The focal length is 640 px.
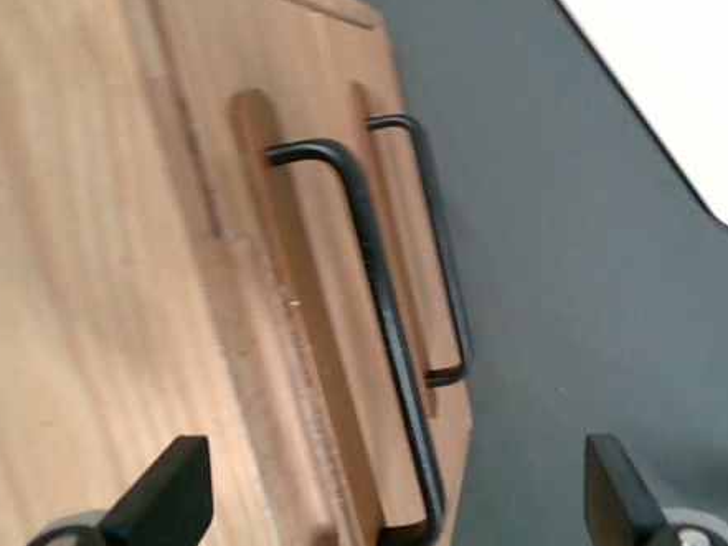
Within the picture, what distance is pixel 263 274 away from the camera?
21.9 centimetres

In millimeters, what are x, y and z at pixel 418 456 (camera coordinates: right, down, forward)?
(21, 69, 243)

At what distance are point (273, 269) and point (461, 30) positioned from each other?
0.32 metres

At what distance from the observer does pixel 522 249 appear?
49.8 cm

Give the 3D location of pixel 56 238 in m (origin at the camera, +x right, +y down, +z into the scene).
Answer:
(-0.088, -0.010, 0.192)

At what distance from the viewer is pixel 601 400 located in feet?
1.70

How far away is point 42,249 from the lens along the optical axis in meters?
0.19

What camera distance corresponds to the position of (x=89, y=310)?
0.640ft

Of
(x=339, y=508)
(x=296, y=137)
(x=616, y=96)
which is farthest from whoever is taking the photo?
(x=616, y=96)

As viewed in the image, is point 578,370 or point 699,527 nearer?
point 699,527

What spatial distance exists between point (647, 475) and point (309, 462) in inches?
16.05

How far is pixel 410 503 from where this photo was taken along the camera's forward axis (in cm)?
31.1

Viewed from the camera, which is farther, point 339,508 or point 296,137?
point 296,137

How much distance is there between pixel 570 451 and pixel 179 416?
426 mm

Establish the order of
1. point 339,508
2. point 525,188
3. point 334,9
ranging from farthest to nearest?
point 525,188 → point 334,9 → point 339,508

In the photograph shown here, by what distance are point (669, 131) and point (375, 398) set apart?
0.31m

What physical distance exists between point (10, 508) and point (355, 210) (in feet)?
0.48

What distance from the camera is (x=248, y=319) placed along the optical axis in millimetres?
204

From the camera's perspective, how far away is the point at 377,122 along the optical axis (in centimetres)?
36.9

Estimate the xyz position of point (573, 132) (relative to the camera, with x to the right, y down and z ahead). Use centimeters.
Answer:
(15.8, -10.6, 46.1)

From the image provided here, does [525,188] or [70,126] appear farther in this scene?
[525,188]

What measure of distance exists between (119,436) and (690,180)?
0.42 meters

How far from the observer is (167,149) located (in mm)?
178
